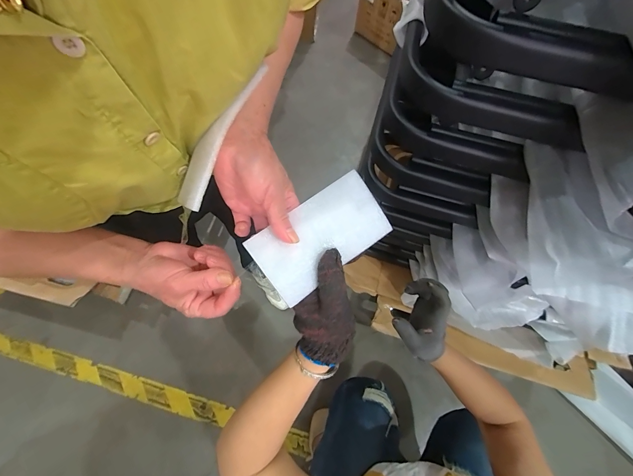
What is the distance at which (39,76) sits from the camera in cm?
14.6

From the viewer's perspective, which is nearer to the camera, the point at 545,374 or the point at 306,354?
the point at 306,354

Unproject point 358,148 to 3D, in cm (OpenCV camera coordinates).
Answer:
(20.3, -42.9, 140.5)

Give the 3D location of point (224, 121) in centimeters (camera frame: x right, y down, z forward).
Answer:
(-7.7, -9.7, 24.3)

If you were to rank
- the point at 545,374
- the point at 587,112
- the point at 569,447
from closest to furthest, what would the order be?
1. the point at 587,112
2. the point at 545,374
3. the point at 569,447

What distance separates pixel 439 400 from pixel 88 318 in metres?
1.224

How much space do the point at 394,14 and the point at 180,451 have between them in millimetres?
2136

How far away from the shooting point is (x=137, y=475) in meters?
0.860

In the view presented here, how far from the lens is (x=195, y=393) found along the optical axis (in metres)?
0.937

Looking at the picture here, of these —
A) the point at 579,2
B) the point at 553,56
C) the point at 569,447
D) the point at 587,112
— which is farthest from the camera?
the point at 569,447

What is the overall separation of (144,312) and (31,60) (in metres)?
1.043

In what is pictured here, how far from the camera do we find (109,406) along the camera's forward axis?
37.89 inches

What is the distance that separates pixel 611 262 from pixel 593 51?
22.6cm

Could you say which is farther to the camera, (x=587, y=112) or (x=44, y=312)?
(x=44, y=312)

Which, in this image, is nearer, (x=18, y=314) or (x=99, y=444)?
(x=99, y=444)

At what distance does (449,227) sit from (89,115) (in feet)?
2.167

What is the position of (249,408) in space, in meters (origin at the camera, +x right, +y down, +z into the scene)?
(-0.081, 0.206, 0.353)

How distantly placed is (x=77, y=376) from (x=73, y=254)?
3.147ft

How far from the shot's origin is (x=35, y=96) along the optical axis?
0.150 m

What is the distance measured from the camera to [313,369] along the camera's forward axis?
12.79 inches

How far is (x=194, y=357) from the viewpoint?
97.3 cm

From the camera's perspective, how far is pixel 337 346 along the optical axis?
1.009ft

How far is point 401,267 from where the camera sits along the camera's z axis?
3.276ft
